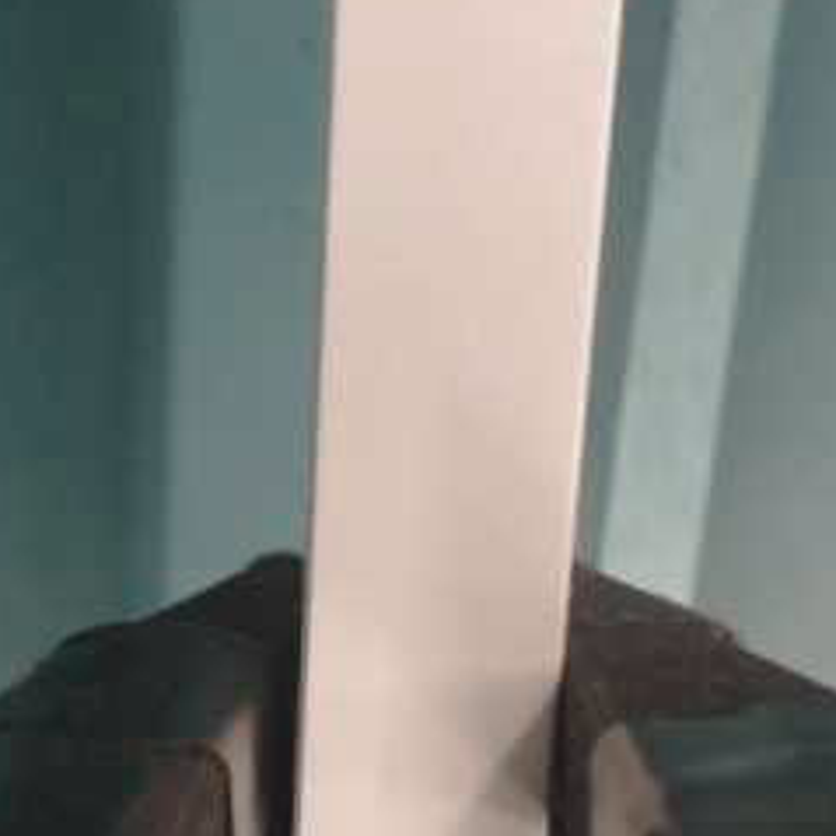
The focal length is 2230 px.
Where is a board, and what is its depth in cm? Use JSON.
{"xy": [480, 134], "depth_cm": 11.8}
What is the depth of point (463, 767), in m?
0.128
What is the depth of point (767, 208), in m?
0.263
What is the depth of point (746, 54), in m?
0.257
